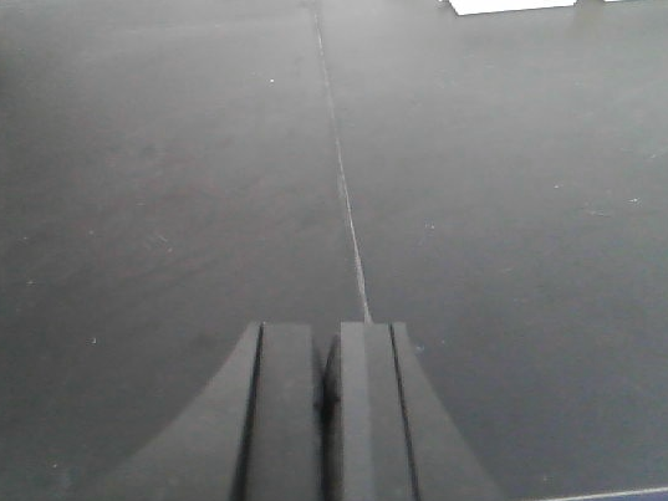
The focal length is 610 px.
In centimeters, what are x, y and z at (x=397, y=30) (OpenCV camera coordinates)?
(6.6, -22.9, 62.8)

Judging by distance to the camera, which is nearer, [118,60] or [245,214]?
[245,214]

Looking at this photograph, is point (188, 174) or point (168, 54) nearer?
point (188, 174)

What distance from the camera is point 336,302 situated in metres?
0.32

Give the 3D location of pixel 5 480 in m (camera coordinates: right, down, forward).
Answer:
(-0.132, 0.092, 0.254)

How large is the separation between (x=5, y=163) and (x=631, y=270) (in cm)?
42.6

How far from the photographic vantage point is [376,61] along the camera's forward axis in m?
0.57

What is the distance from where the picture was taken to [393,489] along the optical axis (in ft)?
0.25

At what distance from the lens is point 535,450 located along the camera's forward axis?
0.826 feet

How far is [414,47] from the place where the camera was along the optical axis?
0.59m

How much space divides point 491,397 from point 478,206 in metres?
0.14

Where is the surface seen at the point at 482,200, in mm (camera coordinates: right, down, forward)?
(92, -31, 383)

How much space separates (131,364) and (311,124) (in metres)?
0.25

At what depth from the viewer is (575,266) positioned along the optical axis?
0.33 metres

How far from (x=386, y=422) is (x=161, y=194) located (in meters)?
0.35

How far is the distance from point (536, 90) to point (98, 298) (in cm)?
37.0

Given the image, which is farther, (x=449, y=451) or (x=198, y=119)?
(x=198, y=119)

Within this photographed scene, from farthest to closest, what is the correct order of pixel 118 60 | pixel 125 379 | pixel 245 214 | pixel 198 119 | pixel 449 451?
pixel 118 60
pixel 198 119
pixel 245 214
pixel 125 379
pixel 449 451

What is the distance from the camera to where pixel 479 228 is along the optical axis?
1.189 feet

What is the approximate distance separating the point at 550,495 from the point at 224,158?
1.006 feet

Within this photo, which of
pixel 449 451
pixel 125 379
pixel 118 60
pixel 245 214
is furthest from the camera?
pixel 118 60

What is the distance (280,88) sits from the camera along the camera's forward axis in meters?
0.53

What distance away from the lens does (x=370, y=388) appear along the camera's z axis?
0.310 ft
